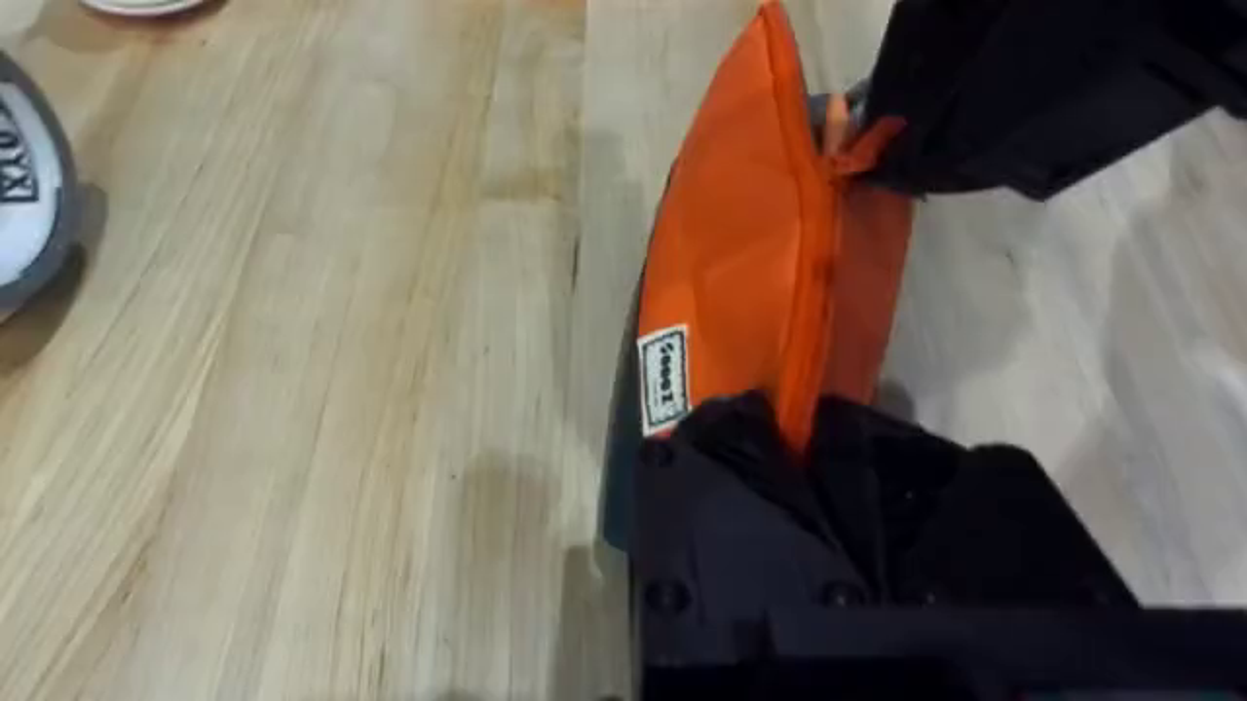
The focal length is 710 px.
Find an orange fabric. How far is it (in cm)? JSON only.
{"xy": [747, 283], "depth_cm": 21.3}
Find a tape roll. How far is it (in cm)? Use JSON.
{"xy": [36, 162], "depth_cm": 26.4}
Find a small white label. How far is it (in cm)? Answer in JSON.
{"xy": [665, 347], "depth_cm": 22.5}
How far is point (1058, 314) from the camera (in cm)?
32.9
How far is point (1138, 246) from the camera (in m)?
0.357
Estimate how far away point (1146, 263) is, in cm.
35.1
